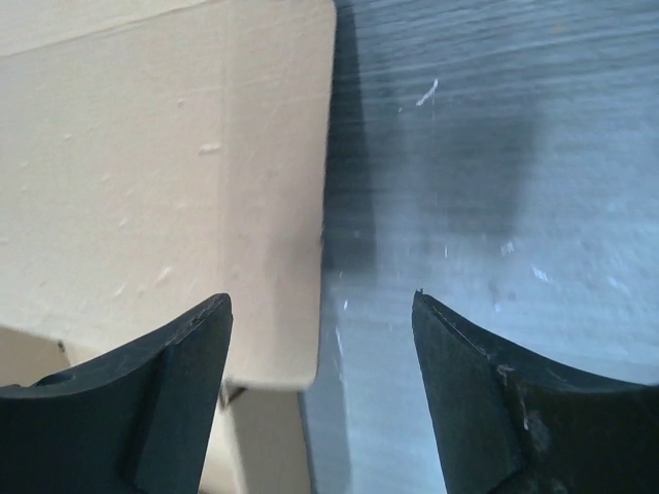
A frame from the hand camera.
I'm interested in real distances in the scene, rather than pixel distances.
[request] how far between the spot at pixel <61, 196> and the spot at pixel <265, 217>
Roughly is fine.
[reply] 15 centimeters
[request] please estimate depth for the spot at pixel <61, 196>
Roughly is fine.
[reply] 24 centimeters
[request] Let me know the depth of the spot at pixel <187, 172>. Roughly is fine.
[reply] 20 centimeters
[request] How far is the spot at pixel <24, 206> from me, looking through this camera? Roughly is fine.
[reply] 26 centimeters
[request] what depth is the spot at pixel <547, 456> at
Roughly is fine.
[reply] 6 centimeters
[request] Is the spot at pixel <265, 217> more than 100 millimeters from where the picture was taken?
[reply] Yep
